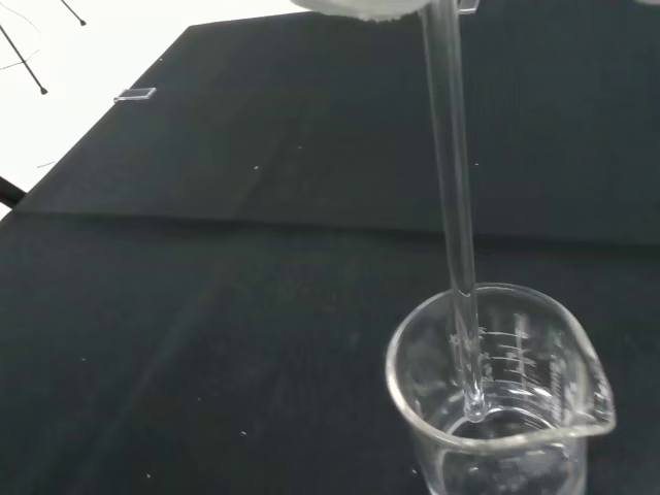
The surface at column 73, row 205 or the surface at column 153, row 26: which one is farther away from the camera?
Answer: the surface at column 153, row 26
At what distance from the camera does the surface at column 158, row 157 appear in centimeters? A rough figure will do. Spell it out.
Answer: fifty-six centimetres
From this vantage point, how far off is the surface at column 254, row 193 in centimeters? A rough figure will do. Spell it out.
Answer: forty-nine centimetres
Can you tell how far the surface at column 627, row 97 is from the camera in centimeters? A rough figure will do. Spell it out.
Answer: forty-five centimetres
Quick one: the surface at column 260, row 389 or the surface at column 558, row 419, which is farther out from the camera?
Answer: the surface at column 260, row 389
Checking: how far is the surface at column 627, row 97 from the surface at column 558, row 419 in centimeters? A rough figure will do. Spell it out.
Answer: twenty-nine centimetres
